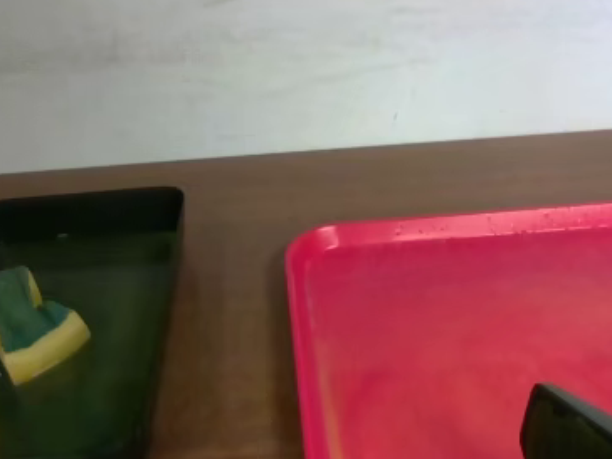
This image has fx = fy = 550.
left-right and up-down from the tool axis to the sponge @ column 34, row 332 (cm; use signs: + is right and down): [-14.0, 13.8]
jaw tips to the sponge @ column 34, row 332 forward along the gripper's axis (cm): 20.6
